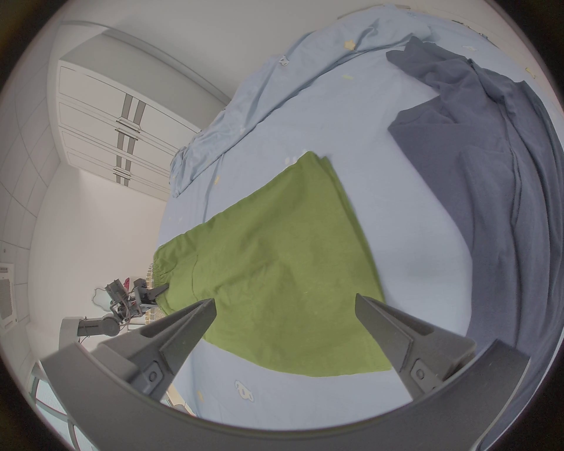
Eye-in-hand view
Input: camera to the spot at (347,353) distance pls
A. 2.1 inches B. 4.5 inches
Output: B
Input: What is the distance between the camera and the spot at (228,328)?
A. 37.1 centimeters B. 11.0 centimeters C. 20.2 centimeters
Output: C
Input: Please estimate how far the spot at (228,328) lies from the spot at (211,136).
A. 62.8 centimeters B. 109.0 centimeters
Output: A
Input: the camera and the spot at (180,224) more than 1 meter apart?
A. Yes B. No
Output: B
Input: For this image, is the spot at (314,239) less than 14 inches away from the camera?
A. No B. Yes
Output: B
